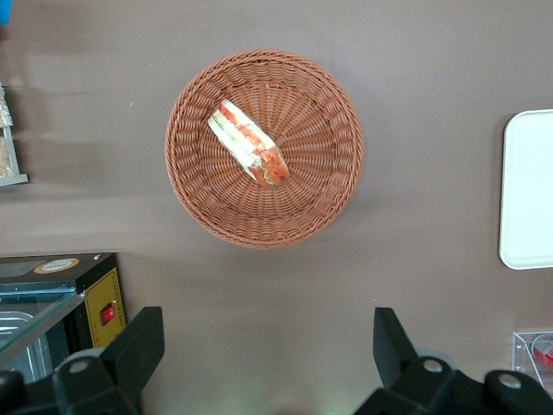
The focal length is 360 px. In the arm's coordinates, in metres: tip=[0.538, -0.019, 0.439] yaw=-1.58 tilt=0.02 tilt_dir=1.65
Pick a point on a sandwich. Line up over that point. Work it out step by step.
Sandwich: pixel (248, 143)
Spot straight below the gripper: (294, 186)
Error right in the image ≈ -0.056 m
Error up in the image ≈ 0.071 m
Image right, in the arm's axes = (cos(yaw), sin(yaw)) = (cos(-1.58), sin(-1.58)) = (-0.009, -1.000)
Image up, in the arm's axes = (-sin(yaw), cos(yaw)) = (1.000, -0.009)
Move = error right × image right + error up × image up = -0.056 × (-0.009, -1.000) + 0.071 × (1.000, -0.009) = (0.072, 0.055) m
Goal = tip + move = (0.538, -0.019) + (0.072, 0.055) = (0.610, 0.036) m
Distance to move = √(0.072² + 0.055²) = 0.091 m
Lined up already (within 0.02 m)? 0.091 ≥ 0.02, so no
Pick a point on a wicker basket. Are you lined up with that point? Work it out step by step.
Wicker basket: pixel (197, 198)
Spot straight below the gripper: (294, 186)
Error right in the image ≈ -0.152 m
Error up in the image ≈ -0.012 m
Image right, in the arm's axes = (cos(yaw), sin(yaw)) = (cos(-1.58), sin(-1.58)) = (-0.009, -1.000)
Image up, in the arm's axes = (-sin(yaw), cos(yaw)) = (1.000, -0.009)
Move = error right × image right + error up × image up = -0.152 × (-0.009, -1.000) + (-0.012) × (1.000, -0.009) = (-0.011, 0.152) m
Goal = tip + move = (0.538, -0.019) + (-0.011, 0.152) = (0.527, 0.133) m
Distance to move = √((-0.011)² + 0.152²) = 0.152 m
Lined up (within 0.02 m)? 0.152 ≥ 0.02, so no
